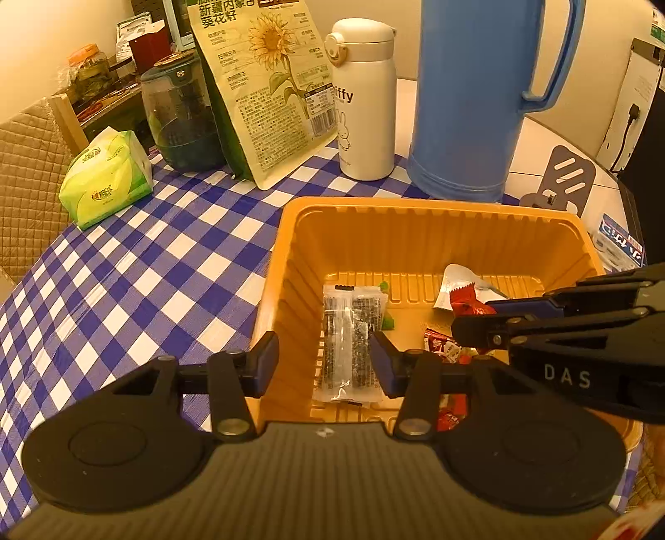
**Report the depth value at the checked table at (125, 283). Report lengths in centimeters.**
29.6 cm.

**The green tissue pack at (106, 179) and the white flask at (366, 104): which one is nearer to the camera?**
The white flask.

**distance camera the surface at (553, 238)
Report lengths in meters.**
0.231 m.

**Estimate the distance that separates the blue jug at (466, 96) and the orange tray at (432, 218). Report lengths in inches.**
5.1 in.

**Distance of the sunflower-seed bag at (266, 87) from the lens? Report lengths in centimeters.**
32.4 cm.

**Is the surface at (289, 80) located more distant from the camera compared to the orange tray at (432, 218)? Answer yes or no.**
Yes.

